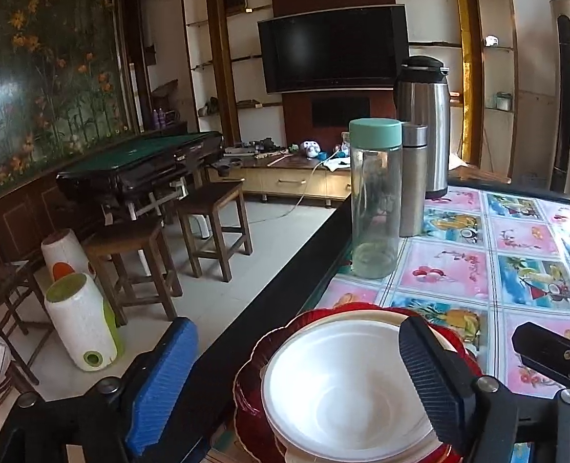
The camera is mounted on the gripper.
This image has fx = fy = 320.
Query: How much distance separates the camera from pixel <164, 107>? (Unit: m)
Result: 3.193 m
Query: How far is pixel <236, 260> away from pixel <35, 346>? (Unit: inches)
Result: 53.6 in
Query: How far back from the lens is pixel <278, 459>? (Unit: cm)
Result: 17.5 cm
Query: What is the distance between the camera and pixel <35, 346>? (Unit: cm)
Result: 126.9 cm
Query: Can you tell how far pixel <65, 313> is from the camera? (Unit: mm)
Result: 1065 mm
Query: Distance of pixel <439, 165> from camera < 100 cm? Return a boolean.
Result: true
